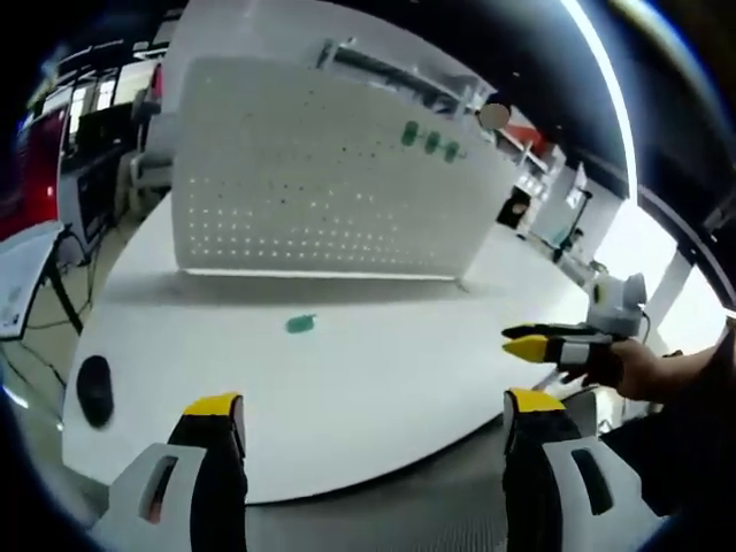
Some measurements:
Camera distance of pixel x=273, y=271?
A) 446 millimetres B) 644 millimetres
A
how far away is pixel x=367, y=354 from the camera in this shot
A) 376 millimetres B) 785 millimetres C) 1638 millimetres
A
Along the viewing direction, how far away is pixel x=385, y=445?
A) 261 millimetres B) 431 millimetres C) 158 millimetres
A
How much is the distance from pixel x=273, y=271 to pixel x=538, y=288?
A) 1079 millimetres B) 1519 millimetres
A
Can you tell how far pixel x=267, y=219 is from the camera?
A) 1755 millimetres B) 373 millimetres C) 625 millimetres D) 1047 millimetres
B
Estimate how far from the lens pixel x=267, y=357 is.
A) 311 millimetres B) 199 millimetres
A
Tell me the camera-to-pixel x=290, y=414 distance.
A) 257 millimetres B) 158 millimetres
A
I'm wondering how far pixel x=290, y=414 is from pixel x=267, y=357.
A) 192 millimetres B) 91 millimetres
B
